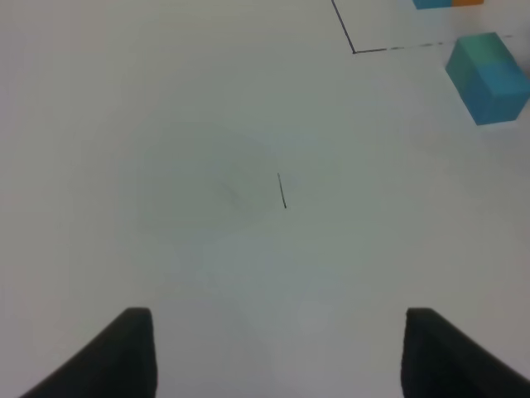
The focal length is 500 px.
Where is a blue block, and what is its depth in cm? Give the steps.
Pixel: (495, 95)
Opposite edges: (492, 63), (499, 121)
Span in pixels = sqrt((499 - 492)^2 + (121 - 63)^2) = 58 px
Physical span ≈ 5.0 cm
Depth = focal length * physical span / span in pixels = 500 * 5.0 / 58 = 43.1 cm
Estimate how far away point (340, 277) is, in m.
0.363
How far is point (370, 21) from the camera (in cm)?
51.9
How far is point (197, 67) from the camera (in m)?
0.478
